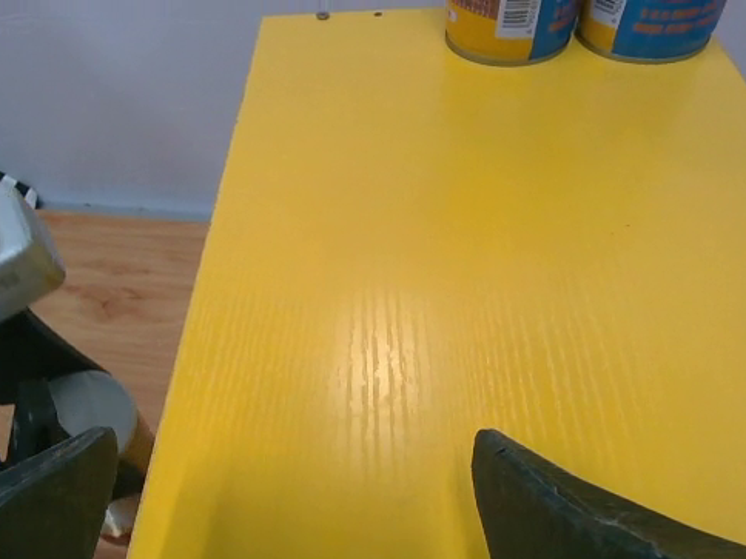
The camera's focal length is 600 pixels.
How far in front of the tool tip does the can at (x=492, y=31) sit along the tool axis, ignoring sideways offset (cm)? A rough figure will do.
23 cm
Side of the can at (x=492, y=31) with respect to the end effector: left or right?
right
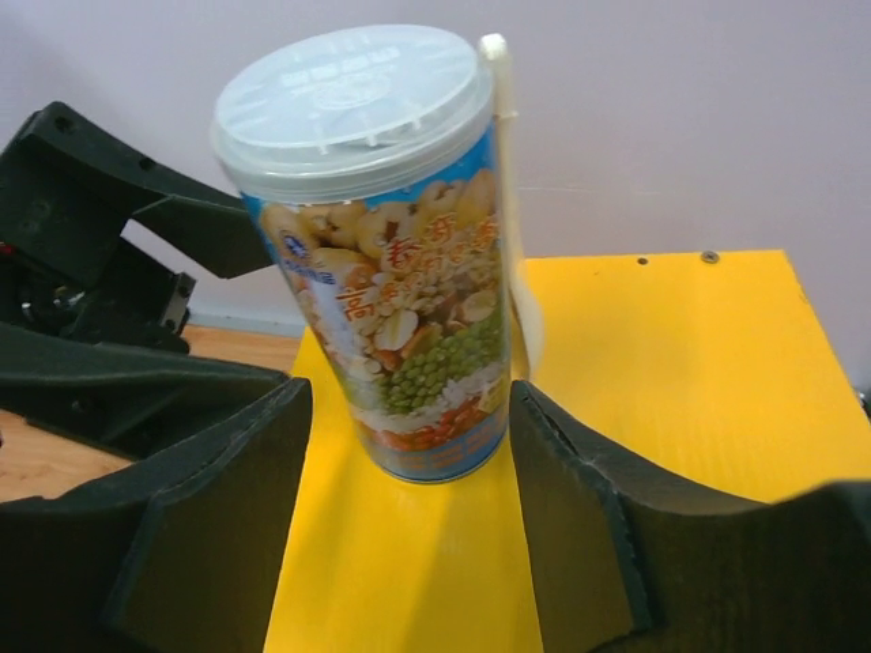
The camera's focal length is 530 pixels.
How far in front of the tool tip does the white plastic lid sit along the tool axis, ignoring sideways offset (cm)? A rough figure will do.
2 cm
Side of the white plastic lid with respect to the end effector: left or right?
left
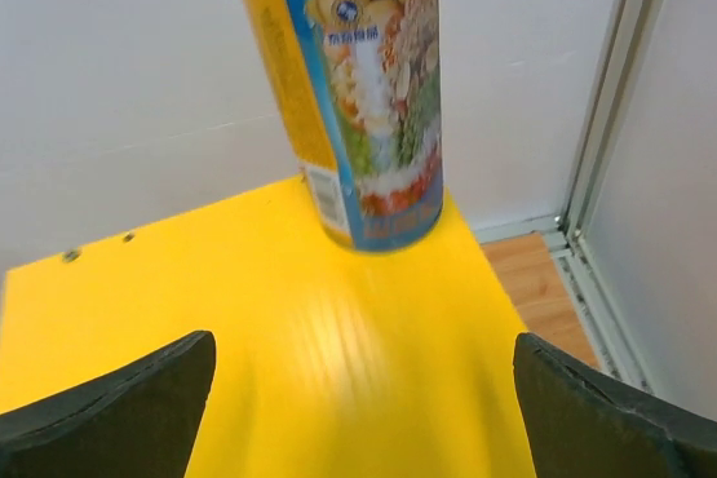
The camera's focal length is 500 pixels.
How far in front of the tool tip does the can sit along the tool axis, ignoring sideways offset (cm)? A rough figure will do.
7 cm
